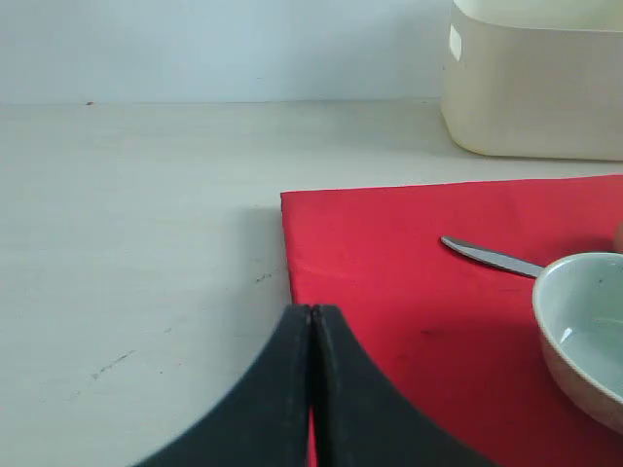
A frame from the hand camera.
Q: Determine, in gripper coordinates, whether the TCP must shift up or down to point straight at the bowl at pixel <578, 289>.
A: down
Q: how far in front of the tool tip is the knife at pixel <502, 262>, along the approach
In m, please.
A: 0.224 metres
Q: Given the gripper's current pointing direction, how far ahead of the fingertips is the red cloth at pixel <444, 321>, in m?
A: 0.175 metres
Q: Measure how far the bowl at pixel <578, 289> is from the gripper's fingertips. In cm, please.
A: 24.8 centimetres
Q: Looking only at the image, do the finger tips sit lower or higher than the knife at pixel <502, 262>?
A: lower
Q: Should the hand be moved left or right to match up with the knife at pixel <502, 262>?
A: right
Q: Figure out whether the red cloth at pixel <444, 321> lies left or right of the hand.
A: right
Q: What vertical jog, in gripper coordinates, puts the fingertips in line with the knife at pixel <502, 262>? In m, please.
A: down 0.090 metres
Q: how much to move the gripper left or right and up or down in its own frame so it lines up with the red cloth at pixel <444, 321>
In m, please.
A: right 0.088 metres and down 0.110 metres
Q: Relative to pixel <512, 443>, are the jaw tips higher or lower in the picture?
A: higher
